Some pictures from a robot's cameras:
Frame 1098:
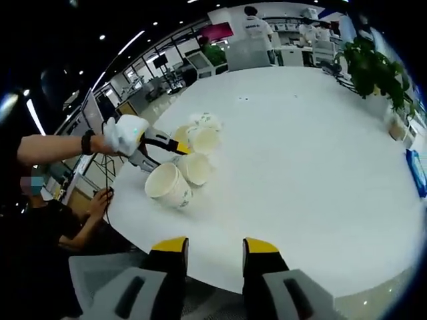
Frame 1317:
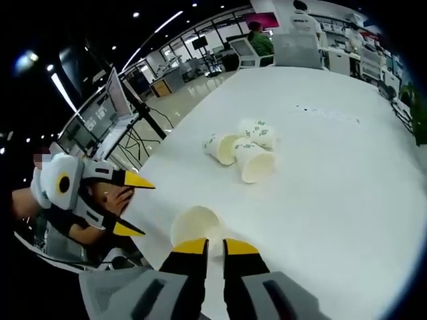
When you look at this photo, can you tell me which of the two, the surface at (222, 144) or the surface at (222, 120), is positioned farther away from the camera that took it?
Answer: The surface at (222, 120)
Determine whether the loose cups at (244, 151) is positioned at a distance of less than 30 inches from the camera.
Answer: Yes
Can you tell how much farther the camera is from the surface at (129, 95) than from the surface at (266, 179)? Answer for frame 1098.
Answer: Roughly 138.3 inches
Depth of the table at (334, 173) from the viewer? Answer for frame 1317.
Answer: Roughly 8.6 inches
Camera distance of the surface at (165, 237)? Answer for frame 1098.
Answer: Roughly 10.6 inches
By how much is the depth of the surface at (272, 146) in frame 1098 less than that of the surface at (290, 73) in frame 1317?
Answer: 10.3 inches
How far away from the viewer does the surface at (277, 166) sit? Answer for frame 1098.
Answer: Roughly 11.1 inches
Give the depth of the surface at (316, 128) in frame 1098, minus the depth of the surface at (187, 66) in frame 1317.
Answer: -145.1 inches
